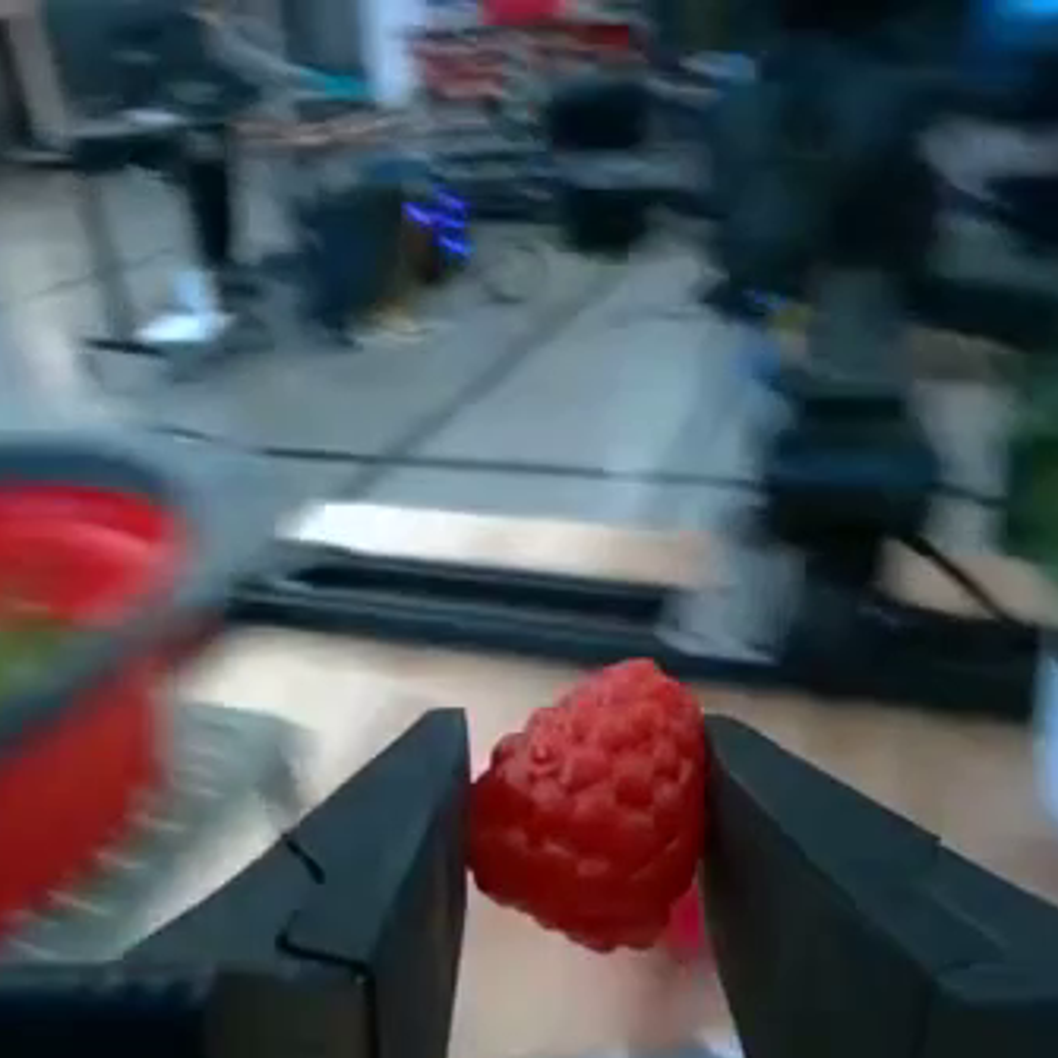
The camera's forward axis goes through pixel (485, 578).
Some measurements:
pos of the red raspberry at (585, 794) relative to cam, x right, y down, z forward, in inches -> (0.4, 0.8, 3.7)
